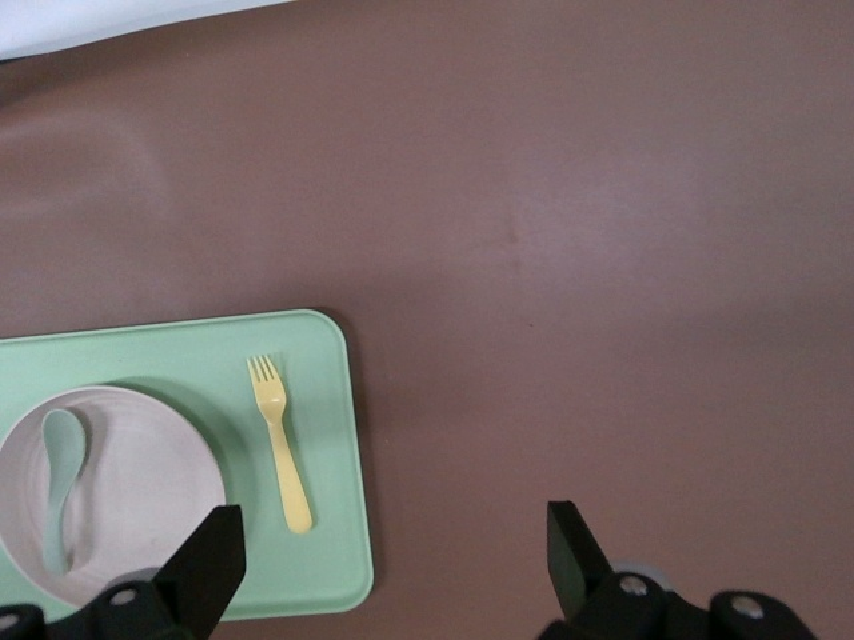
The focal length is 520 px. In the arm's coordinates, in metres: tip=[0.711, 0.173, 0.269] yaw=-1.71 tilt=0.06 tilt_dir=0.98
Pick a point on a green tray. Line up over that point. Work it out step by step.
Green tray: pixel (188, 366)
Where the gripper would land: (430, 363)
Gap right in the image: about -0.205 m
Gap up in the image: about 0.000 m
Image right, in the arm's axes = (cos(yaw), sin(yaw)) = (cos(-1.71), sin(-1.71)) = (-0.139, -0.990)
Image up, in the arm's axes = (-sin(yaw), cos(yaw)) = (0.990, -0.139)
Move = gap right * image right + gap up * image up = -0.205 * (-0.139, -0.990) + 0.000 * (0.990, -0.139) = (0.028, 0.203) m
New position = tip + move = (0.711, 0.173) + (0.028, 0.203) = (0.739, 0.376) m
Length of the move = sqrt(0.028^2 + 0.203^2) = 0.205 m
Lined up before moving (within 0.02 m)? 0.205 >= 0.02, so no
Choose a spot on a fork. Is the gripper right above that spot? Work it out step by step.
Fork: pixel (268, 387)
Where the gripper would land: (430, 363)
Gap right in the image: about -0.137 m
Gap up in the image: about -0.019 m
Image right, in the arm's axes = (cos(yaw), sin(yaw)) = (cos(-1.71), sin(-1.71)) = (-0.139, -0.990)
Image up, in the arm's axes = (-sin(yaw), cos(yaw)) = (0.990, -0.139)
Move = gap right * image right + gap up * image up = -0.137 * (-0.139, -0.990) + (-0.019) * (0.990, -0.139) = (0.000, 0.138) m
New position = tip + move = (0.711, 0.173) + (0.000, 0.138) = (0.711, 0.311) m
Length of the move = sqrt(0.000^2 + 0.138^2) = 0.138 m
Lined up (within 0.02 m)? 0.138 >= 0.02, so no
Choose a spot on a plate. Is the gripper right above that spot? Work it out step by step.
Plate: pixel (150, 483)
Where the gripper would land: (430, 363)
Gap right in the image: about -0.246 m
Gap up in the image: about -0.104 m
Image right, in the arm's axes = (cos(yaw), sin(yaw)) = (cos(-1.71), sin(-1.71)) = (-0.139, -0.990)
Image up, in the arm's axes = (-sin(yaw), cos(yaw)) = (0.990, -0.139)
Move = gap right * image right + gap up * image up = -0.246 * (-0.139, -0.990) + (-0.104) * (0.990, -0.139) = (-0.069, 0.258) m
New position = tip + move = (0.711, 0.173) + (-0.069, 0.258) = (0.642, 0.431) m
Length of the move = sqrt((-0.069)^2 + 0.258^2) = 0.267 m
Lined up (within 0.02 m)? 0.267 >= 0.02, so no
